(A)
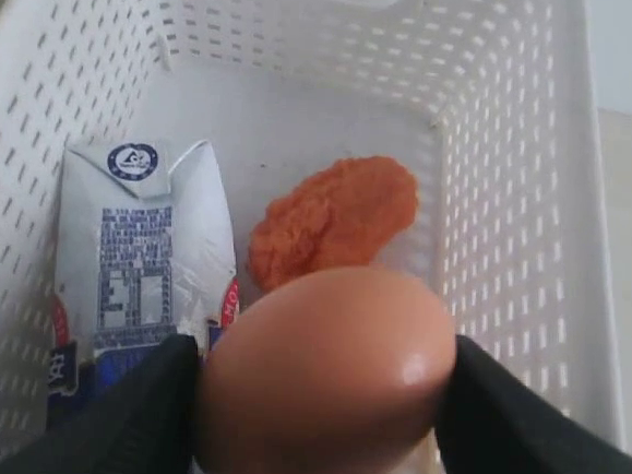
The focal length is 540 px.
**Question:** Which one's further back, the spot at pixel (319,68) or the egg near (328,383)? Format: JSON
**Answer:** {"value": "spot at pixel (319,68)"}

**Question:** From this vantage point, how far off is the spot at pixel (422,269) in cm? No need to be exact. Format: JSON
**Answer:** {"value_cm": 21}

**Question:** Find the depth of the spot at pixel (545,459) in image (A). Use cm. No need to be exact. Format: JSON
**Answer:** {"value_cm": 7}

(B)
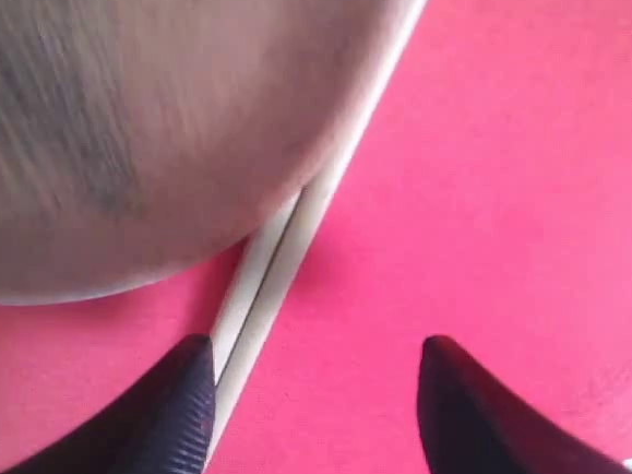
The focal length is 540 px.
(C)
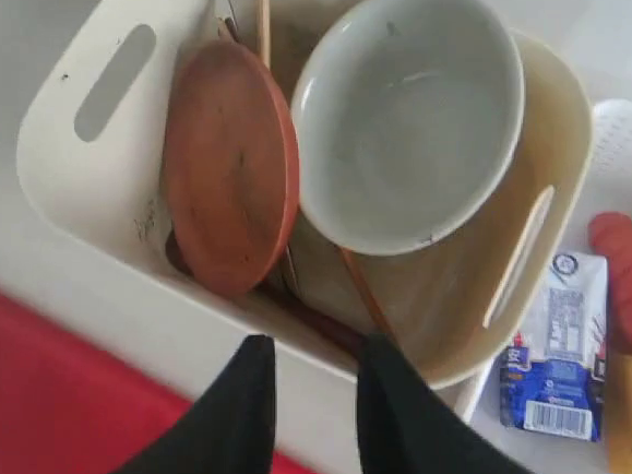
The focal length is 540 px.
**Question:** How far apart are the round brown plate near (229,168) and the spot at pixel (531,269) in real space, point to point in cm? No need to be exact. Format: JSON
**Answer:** {"value_cm": 16}

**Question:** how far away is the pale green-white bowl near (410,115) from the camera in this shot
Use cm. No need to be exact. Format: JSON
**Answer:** {"value_cm": 24}

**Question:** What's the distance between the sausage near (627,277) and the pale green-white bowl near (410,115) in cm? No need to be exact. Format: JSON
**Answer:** {"value_cm": 16}

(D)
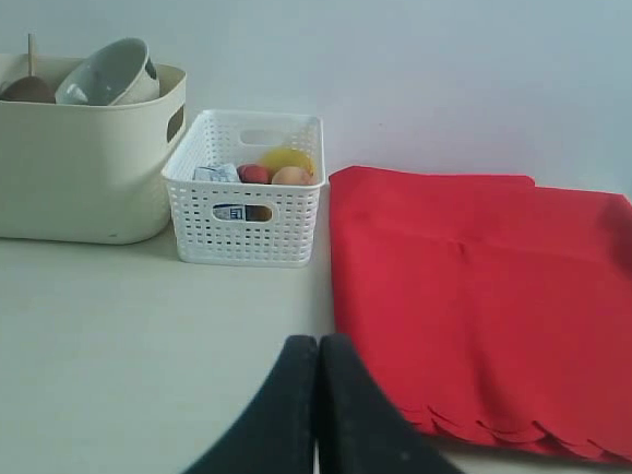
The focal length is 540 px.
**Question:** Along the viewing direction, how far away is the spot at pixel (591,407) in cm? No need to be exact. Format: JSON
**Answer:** {"value_cm": 37}

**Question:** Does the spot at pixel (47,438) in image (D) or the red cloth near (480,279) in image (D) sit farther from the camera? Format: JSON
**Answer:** {"value": "red cloth near (480,279) in image (D)"}

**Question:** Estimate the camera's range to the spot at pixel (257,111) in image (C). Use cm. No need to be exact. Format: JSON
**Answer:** {"value_cm": 26}

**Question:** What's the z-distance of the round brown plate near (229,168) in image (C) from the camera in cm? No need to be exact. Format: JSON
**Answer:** {"value_cm": 29}

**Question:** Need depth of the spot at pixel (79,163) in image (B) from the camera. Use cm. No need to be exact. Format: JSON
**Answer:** {"value_cm": 10}

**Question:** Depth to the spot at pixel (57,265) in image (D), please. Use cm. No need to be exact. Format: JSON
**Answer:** {"value_cm": 50}

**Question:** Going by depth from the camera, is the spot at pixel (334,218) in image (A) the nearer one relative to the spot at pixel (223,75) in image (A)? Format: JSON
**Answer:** {"value": true}

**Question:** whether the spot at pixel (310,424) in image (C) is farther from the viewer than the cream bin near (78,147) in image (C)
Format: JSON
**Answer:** {"value": true}

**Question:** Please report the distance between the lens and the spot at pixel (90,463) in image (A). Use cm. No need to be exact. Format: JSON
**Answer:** {"value_cm": 7}

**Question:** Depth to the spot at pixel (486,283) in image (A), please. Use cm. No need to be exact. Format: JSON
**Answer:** {"value_cm": 17}

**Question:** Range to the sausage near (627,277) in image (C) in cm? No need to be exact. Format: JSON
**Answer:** {"value_cm": 30}

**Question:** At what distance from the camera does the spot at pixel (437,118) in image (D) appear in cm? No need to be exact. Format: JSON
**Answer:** {"value_cm": 66}

